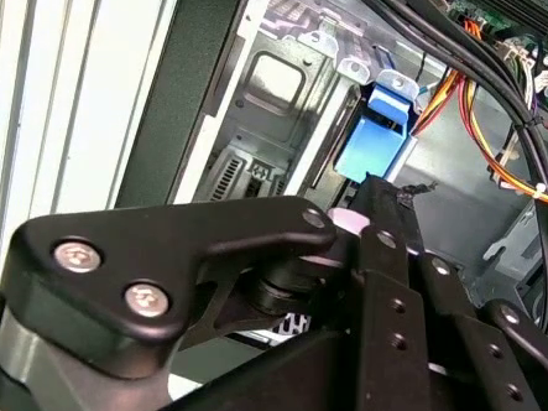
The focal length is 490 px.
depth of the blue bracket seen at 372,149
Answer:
It's about 20.5 centimetres away.
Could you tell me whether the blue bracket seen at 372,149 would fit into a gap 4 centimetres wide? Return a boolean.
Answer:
true
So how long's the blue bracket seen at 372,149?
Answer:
Estimated 4.0 centimetres.
